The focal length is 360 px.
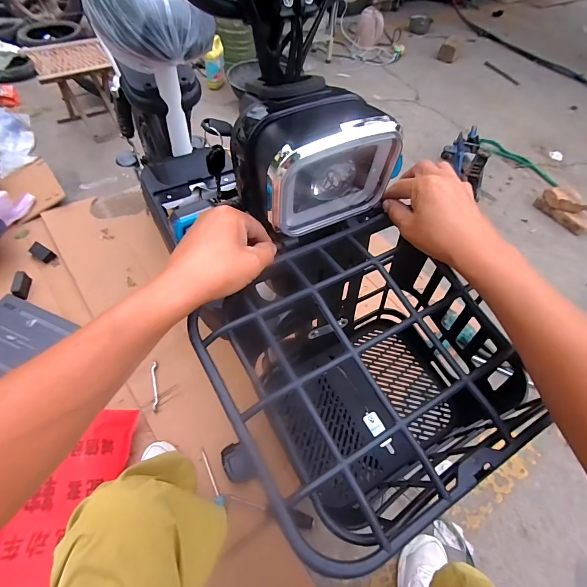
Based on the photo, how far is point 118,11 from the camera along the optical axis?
1.974 ft

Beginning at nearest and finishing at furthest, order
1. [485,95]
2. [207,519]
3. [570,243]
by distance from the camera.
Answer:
[207,519] < [570,243] < [485,95]

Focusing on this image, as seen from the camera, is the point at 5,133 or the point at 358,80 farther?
the point at 358,80

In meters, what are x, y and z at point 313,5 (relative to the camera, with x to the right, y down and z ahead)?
(0.018, -0.253, 0.314)

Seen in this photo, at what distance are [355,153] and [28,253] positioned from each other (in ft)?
4.085

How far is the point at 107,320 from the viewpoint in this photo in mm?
265

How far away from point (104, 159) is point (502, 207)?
5.818ft

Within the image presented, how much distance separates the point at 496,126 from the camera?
190.9cm

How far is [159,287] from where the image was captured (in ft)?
0.912

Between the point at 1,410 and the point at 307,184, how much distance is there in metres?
0.296

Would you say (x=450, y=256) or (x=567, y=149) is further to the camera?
(x=567, y=149)

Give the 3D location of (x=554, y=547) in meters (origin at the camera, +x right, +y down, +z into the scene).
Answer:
(0.582, 0.567, 0.797)

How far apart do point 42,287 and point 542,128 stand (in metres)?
2.429

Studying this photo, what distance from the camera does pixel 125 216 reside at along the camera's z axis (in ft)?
4.349

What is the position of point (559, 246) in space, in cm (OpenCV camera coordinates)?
(103.0, -18.2, 138.0)

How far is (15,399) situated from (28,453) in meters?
0.038

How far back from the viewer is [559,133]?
1.863m

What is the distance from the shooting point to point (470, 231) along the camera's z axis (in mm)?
316

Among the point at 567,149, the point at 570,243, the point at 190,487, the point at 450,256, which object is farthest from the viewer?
the point at 567,149

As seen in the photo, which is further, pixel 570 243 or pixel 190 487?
pixel 570 243

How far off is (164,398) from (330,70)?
2.187m

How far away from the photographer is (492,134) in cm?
188.3

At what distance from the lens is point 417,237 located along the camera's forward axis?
0.344m
